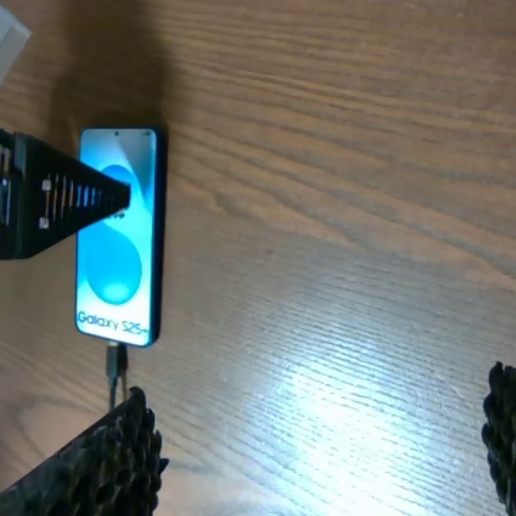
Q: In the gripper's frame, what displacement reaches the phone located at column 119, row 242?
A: 13.6 cm left; 6.0 cm down; 23.8 cm forward
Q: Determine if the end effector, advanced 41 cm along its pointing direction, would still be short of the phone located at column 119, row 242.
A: no
